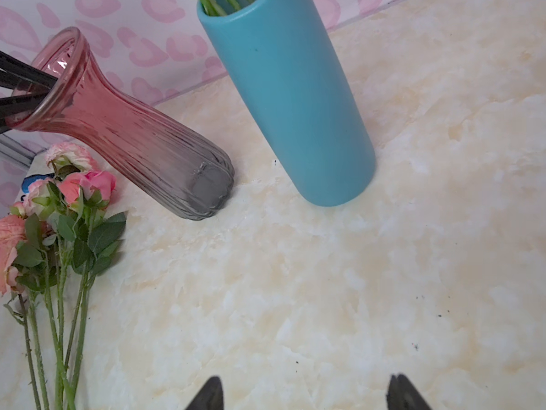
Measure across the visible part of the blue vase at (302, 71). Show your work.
Actual span ≈ 7.8 cm
Opposite edges: (243, 100), (336, 56)
Apparent span = sqrt((336 - 243)^2 + (100 - 56)^2) = 103 px
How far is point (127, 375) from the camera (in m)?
0.37
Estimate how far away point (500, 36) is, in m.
0.36
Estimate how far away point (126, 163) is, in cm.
34.5
